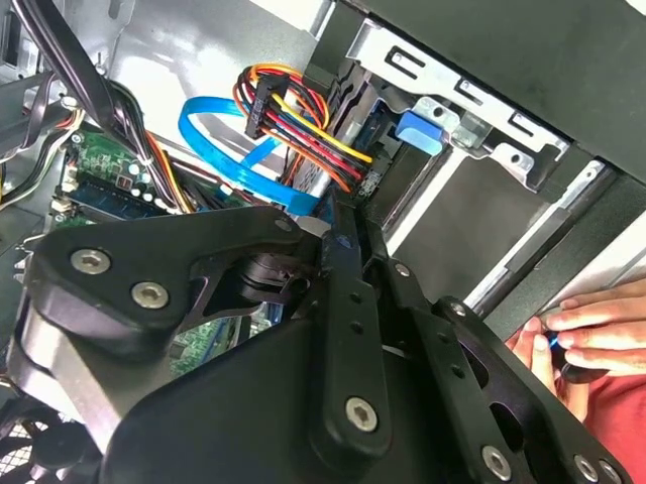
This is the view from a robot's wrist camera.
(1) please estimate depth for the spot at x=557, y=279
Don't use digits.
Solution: Sixteen centimetres
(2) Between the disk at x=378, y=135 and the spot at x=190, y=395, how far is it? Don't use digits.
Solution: Twelve centimetres
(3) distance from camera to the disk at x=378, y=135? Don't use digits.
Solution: Fifteen centimetres
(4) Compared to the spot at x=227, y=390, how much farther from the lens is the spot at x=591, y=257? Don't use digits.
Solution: Nine centimetres
